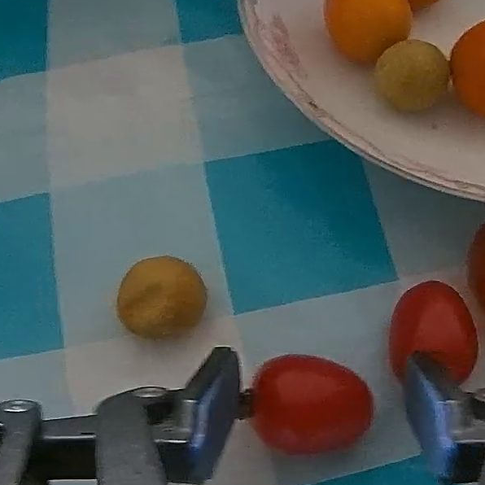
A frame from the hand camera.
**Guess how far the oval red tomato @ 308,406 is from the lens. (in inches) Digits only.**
5.8

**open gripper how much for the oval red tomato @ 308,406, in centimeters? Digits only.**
3.1

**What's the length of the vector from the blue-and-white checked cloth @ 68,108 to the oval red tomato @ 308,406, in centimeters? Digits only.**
14.8

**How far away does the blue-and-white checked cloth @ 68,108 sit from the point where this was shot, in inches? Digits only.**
8.5

